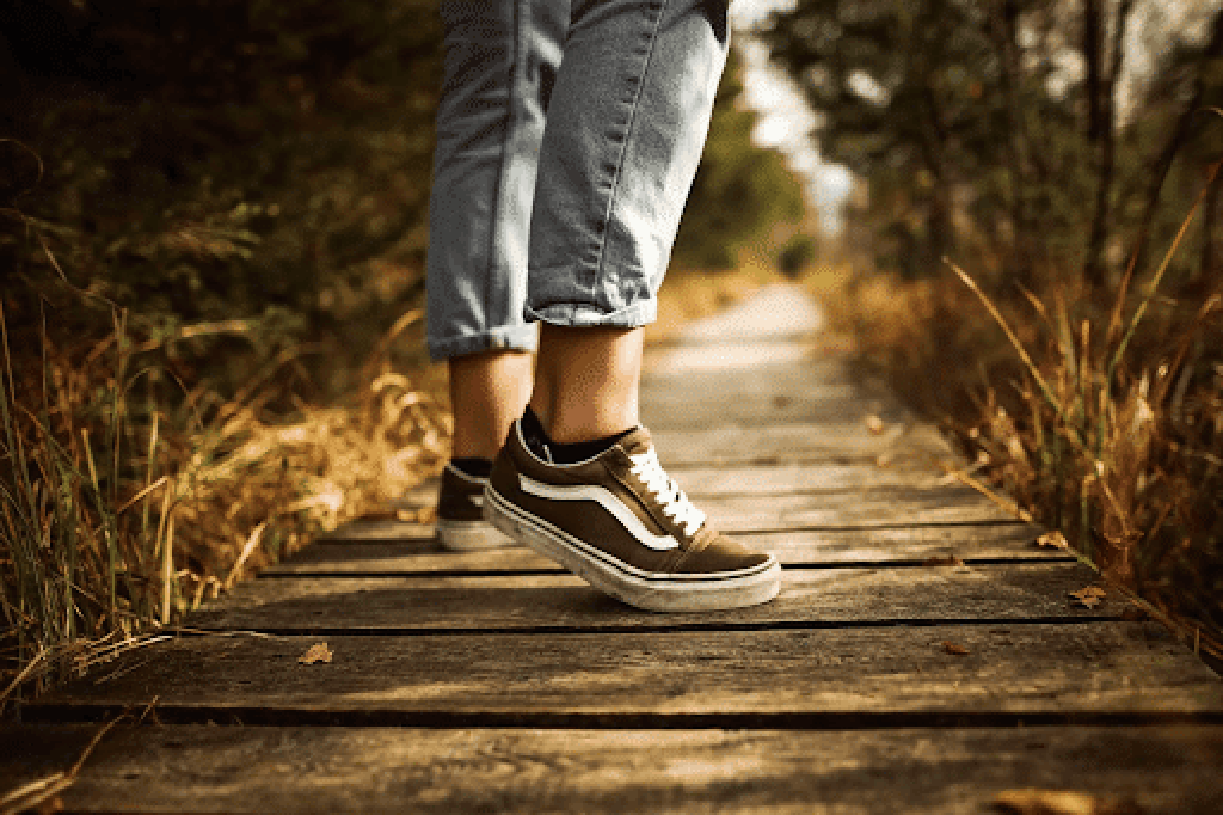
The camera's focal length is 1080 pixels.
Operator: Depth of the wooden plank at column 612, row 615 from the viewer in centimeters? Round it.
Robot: Estimated at 95 centimeters.
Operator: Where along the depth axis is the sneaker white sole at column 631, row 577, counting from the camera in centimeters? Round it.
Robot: Estimated at 95 centimeters.
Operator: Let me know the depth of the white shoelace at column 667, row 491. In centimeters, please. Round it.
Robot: It's 98 centimeters away.
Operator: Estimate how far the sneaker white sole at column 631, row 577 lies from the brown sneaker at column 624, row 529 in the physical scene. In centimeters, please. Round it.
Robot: roughly 4 centimeters
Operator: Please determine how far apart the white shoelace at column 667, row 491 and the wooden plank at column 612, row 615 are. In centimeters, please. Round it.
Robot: That's roughly 12 centimeters.
